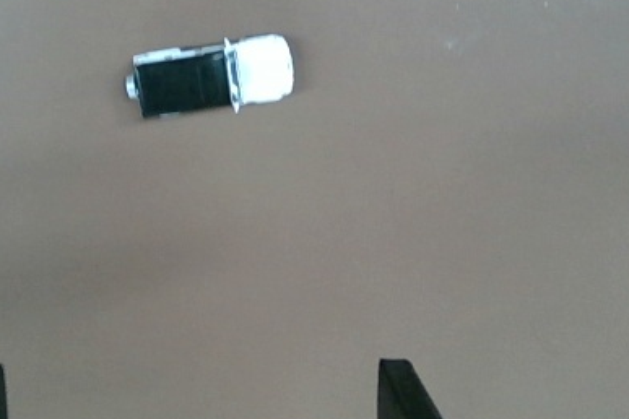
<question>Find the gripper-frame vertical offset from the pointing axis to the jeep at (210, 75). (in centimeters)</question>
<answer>8.2 cm up</answer>
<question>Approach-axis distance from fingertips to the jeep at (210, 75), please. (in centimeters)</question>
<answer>33.3 cm</answer>
